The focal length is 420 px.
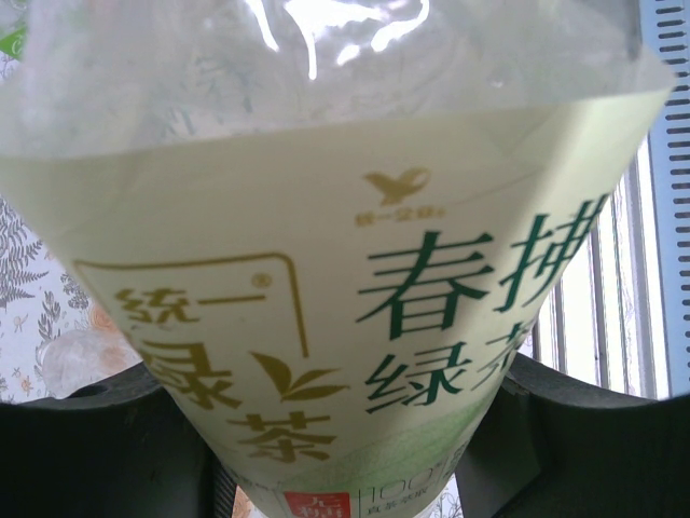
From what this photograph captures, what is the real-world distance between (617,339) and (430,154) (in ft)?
1.145

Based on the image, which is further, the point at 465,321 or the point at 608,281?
the point at 608,281

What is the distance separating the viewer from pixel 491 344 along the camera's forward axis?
63 mm

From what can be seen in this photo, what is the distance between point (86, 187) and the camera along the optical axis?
4.2 centimetres

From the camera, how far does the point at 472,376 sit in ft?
0.221

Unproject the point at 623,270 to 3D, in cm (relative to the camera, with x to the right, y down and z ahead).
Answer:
(21.8, 0.8, 32.2)

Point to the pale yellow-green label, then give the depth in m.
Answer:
[345, 269], 0.049 m

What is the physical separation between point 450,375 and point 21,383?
49.1 centimetres

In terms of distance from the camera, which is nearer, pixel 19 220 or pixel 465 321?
pixel 465 321

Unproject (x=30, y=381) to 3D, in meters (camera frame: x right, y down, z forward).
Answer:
(-0.304, 0.119, 0.410)

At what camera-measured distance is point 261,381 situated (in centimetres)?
6.1

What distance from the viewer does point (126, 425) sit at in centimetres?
6.1

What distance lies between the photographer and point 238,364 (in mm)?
59

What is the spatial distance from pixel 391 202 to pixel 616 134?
0.082ft

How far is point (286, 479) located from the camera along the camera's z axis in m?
0.080

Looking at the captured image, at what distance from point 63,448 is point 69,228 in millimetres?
25

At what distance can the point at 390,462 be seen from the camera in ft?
0.255

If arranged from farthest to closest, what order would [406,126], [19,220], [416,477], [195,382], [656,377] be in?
[19,220] > [656,377] > [416,477] > [195,382] > [406,126]
